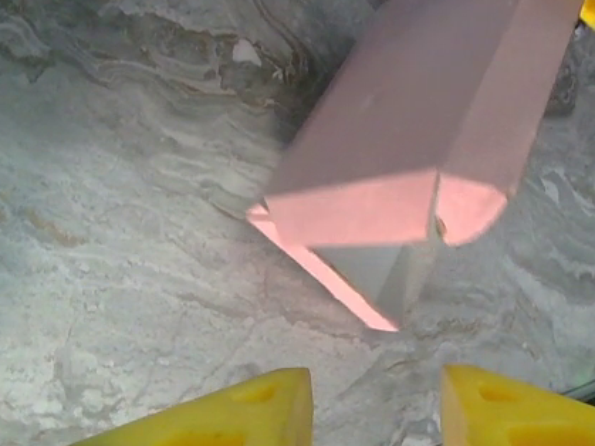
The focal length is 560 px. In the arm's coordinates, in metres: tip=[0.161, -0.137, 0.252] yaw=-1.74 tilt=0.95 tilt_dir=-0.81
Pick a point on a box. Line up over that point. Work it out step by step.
Box: at (445, 117)
Spot straight below the gripper: (60, 357)
Offset right in the picture ≈ 0.097 m
Offset up in the picture ≈ 0.097 m
Picture right, in the arm's axes = (cos(yaw), sin(yaw)) = (cos(-1.74), sin(-1.74)) = (-0.168, -0.986)
Picture up, in the arm's axes = (-sin(yaw), cos(yaw)) = (0.986, -0.168)
Move = offset right · picture right + offset up · picture up = 0.097 · (-0.168, -0.986) + 0.097 · (0.986, -0.168) = (0.079, -0.112) m
New position = tip + move = (0.161, -0.137) + (0.079, -0.112) = (0.240, -0.249) m
Distance to move = √(0.079² + (-0.112)²) = 0.137 m
Already lined up (within 0.02 m)? 0.137 ≥ 0.02, so no
